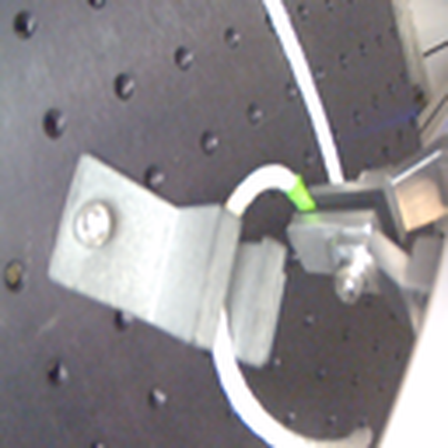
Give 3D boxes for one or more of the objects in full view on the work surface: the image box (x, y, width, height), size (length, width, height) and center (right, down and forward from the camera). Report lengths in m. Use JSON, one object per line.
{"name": "metal bracket", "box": [49, 154, 238, 214], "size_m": [0.060, 0.029, 0.029], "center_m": [-0.016, 0.009, 0.105]}

